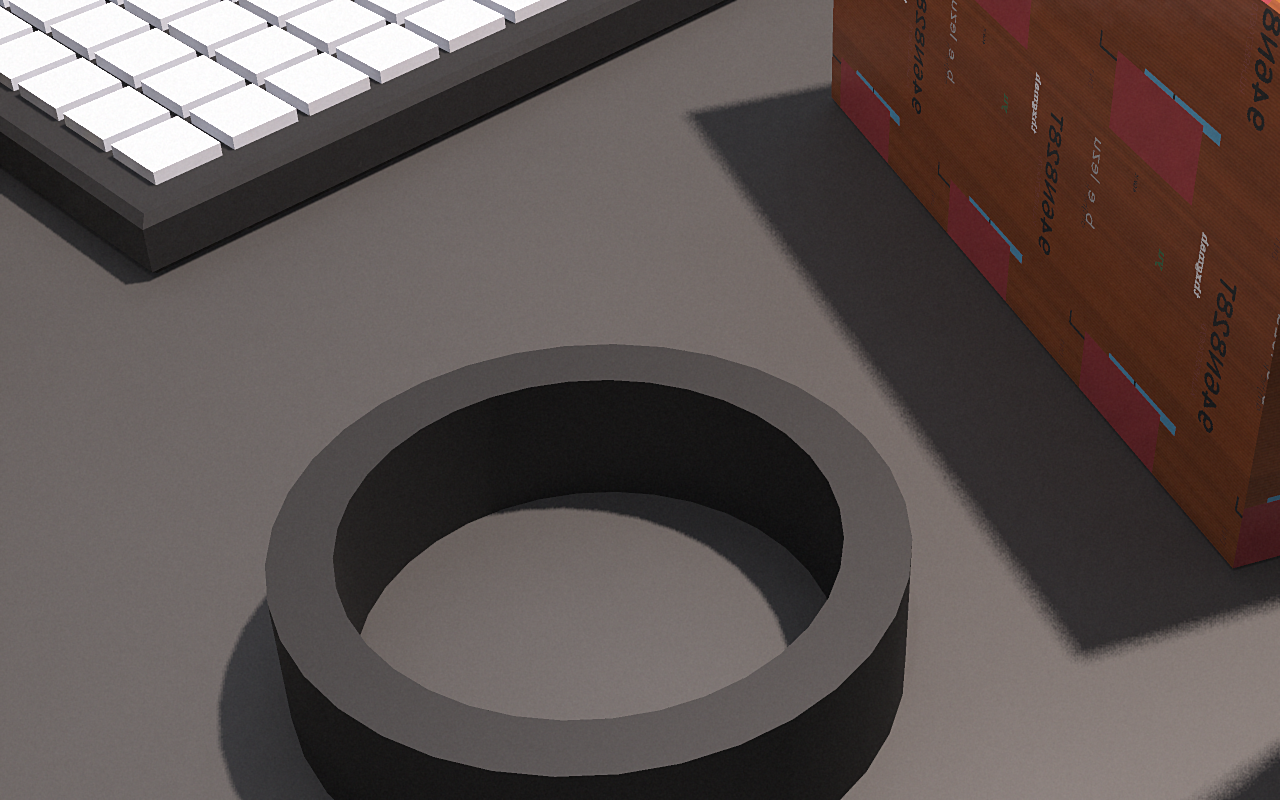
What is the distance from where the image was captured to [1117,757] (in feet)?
0.965

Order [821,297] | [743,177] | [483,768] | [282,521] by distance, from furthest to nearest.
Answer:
1. [743,177]
2. [821,297]
3. [282,521]
4. [483,768]

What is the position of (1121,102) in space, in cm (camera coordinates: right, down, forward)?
(7.7, -4.8, 32.5)

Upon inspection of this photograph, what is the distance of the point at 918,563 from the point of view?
0.329m

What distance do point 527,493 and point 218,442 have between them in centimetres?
6.0

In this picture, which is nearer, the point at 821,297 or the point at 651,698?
the point at 651,698

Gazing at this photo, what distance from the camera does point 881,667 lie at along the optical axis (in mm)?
286

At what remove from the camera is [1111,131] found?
0.330m

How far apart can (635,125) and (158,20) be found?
0.368 feet

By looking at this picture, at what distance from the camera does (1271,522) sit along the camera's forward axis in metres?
0.320

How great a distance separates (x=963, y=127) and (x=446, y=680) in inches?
5.95

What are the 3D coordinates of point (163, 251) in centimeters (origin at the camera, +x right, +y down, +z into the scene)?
(-9.5, -3.0, 40.2)

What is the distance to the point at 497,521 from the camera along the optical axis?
0.341 m

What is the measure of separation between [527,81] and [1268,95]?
206mm

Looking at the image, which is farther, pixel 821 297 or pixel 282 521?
pixel 821 297

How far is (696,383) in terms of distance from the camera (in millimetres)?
330

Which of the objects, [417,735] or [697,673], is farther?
[697,673]

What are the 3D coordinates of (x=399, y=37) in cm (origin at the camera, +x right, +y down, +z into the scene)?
(-5.3, -8.0, 44.6)

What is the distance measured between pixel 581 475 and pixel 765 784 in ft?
0.276

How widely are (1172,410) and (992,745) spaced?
70 mm

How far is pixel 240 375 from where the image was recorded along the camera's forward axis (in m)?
0.377

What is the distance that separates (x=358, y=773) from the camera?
0.281m

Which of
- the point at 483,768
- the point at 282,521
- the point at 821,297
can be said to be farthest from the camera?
the point at 821,297
